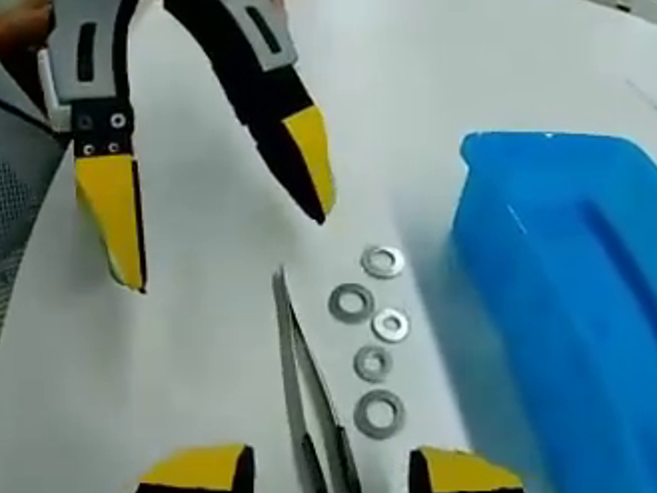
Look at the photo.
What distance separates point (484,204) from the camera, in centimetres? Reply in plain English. It's roughly 16.9 cm from the lens.
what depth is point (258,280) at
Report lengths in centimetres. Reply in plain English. Approximately 18.5 cm.
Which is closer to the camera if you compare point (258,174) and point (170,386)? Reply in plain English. Point (170,386) is closer.
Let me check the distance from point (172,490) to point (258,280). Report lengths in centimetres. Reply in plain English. 11.5 cm
